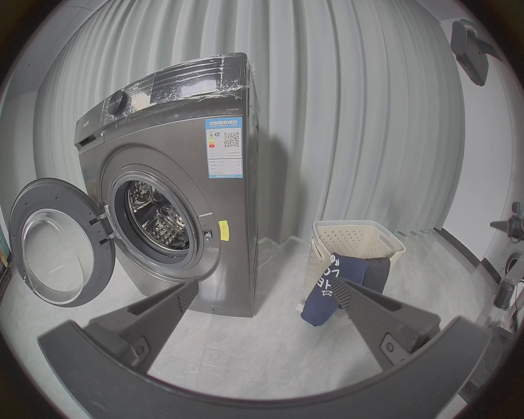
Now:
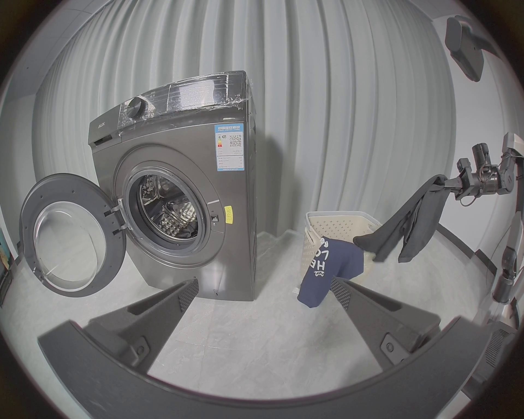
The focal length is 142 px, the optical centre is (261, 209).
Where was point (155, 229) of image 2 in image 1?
[145, 238]
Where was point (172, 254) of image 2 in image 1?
[163, 268]
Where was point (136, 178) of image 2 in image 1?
[120, 184]
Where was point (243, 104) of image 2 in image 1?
[242, 92]
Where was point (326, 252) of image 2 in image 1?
[336, 271]
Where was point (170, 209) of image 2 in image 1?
[165, 214]
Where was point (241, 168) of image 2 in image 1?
[239, 174]
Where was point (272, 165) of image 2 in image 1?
[277, 168]
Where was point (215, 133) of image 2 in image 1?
[206, 130]
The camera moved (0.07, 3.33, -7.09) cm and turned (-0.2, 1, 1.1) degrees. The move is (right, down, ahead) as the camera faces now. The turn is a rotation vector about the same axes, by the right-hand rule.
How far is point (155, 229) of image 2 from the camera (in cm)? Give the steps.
In image 1: (145, 238)
Lens distortion: too large to triangulate
Estimated depth ~ 50.3 cm
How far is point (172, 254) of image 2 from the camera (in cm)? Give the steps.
In image 1: (163, 268)
Lens distortion: too large to triangulate
Estimated depth ~ 47.1 cm
